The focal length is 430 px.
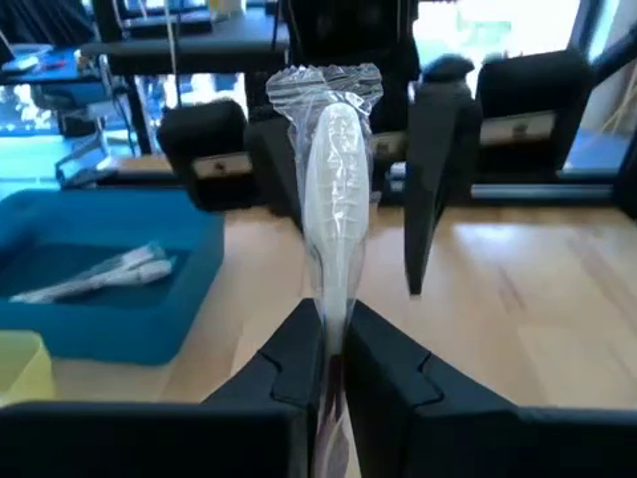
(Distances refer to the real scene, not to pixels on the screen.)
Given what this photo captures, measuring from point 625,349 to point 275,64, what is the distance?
72.9 centimetres

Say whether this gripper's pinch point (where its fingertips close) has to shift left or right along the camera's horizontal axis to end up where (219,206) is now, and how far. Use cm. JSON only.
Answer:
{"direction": "left", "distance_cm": 5.7}

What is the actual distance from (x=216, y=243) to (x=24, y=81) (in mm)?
1692

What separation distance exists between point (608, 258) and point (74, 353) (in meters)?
0.519

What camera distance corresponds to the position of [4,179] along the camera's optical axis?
263.3 cm

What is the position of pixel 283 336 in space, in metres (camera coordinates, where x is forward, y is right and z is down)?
(0.081, -0.007, 0.019)

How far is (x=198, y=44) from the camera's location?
2.754 feet

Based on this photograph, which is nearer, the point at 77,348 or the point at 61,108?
the point at 77,348

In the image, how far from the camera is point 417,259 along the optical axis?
156 millimetres

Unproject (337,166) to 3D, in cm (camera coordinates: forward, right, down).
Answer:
(10.3, 0.4, -1.7)

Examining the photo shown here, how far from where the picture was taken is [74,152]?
284.9cm

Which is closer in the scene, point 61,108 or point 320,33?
point 320,33

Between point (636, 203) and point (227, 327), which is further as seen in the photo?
point (636, 203)

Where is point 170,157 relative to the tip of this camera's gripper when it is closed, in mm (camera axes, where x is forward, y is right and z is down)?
(95, -74, -60)

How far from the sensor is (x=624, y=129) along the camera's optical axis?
2.860 metres

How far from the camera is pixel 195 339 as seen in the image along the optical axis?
1.201ft

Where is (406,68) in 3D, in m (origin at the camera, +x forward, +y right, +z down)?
(0.201, 0.040, -0.078)

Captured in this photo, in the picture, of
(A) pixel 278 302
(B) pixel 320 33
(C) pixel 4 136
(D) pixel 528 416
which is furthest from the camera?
(C) pixel 4 136

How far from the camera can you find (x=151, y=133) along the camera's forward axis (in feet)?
6.724

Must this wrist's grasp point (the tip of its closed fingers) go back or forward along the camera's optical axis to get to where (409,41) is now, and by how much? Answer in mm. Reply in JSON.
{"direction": "forward", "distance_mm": 88}

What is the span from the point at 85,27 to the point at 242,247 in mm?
2846

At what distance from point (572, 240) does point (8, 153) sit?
367.0 centimetres

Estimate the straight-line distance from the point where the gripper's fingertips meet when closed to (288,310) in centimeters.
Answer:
29.3

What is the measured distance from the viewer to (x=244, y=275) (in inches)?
17.46

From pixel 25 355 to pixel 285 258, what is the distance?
25.8 cm

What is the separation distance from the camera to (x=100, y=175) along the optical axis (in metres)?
0.616

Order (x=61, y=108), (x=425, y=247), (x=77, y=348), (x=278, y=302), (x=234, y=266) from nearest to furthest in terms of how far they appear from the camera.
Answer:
(x=425, y=247)
(x=77, y=348)
(x=278, y=302)
(x=234, y=266)
(x=61, y=108)
